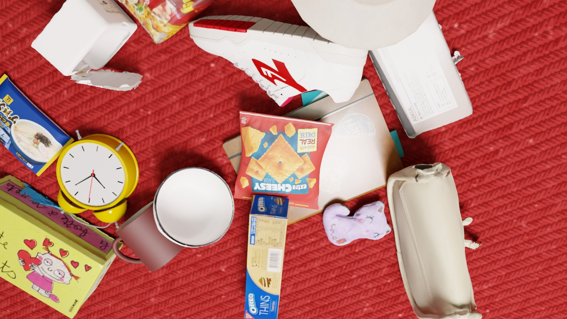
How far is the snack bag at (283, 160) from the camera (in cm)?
58.5
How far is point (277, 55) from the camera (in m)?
0.496
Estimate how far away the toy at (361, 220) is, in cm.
62.4
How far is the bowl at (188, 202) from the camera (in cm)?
60.0
